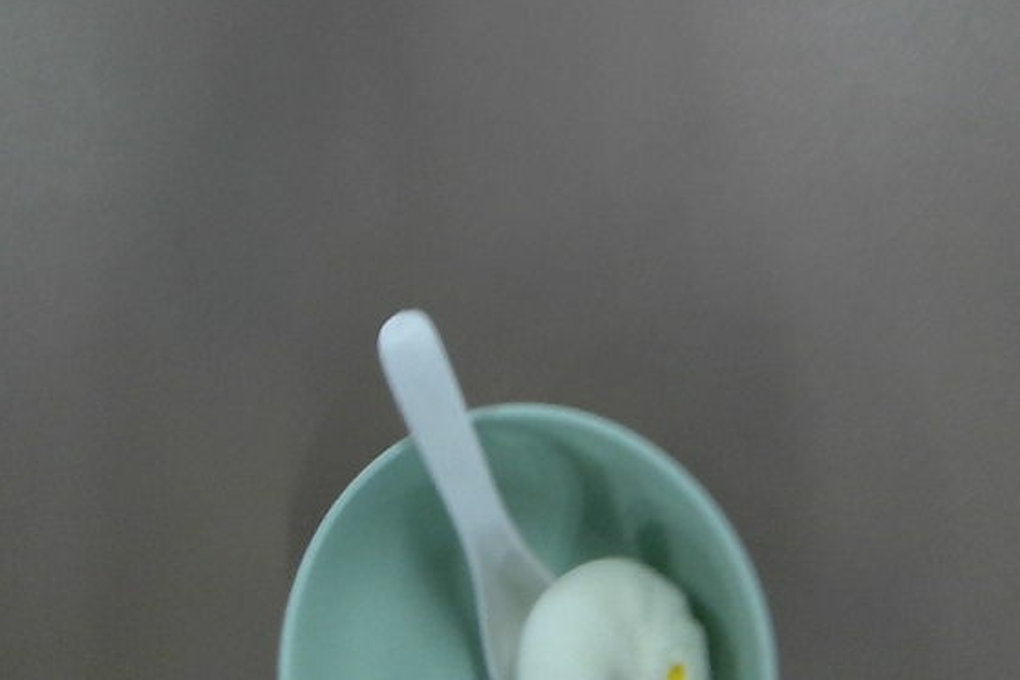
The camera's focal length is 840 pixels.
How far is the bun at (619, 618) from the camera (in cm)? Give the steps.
Real span ≈ 4.7 cm
Edges: (527, 618), (697, 618)
Apparent span = 697 - 527 = 170 px
Depth = focal length · real span / apparent span = 840 · 4.7 / 170 = 23.2 cm
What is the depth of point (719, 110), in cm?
31.0
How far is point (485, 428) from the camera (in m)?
0.25
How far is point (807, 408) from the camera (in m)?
0.28
